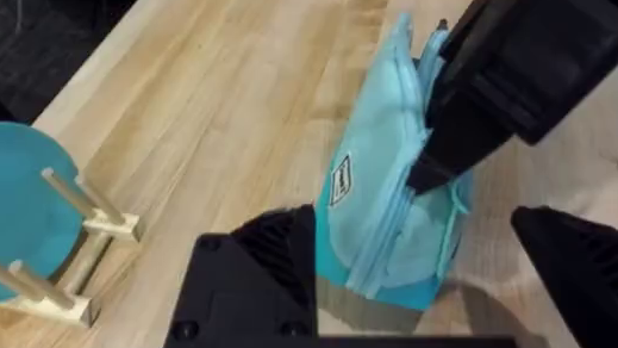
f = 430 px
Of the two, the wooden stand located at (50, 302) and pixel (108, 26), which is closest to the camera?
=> The wooden stand located at (50, 302)
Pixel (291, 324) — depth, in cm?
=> 13.9 centimetres
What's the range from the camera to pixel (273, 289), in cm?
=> 15.3 centimetres
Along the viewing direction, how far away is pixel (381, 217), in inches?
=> 7.8 inches
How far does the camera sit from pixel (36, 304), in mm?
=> 292 millimetres
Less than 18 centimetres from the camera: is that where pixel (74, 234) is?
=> No
